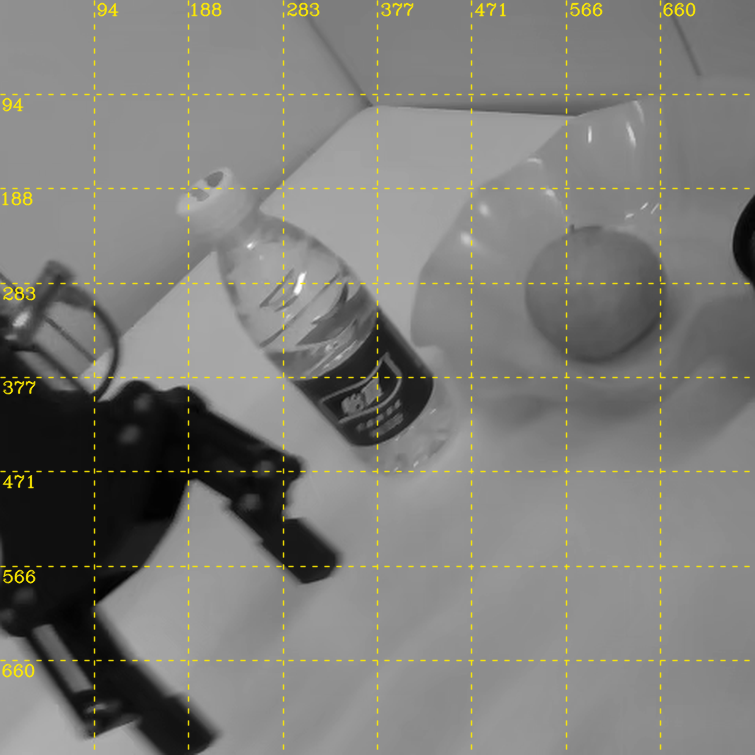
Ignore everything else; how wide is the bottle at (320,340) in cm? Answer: 5.6 centimeters
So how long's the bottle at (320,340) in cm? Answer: 18.0 centimeters
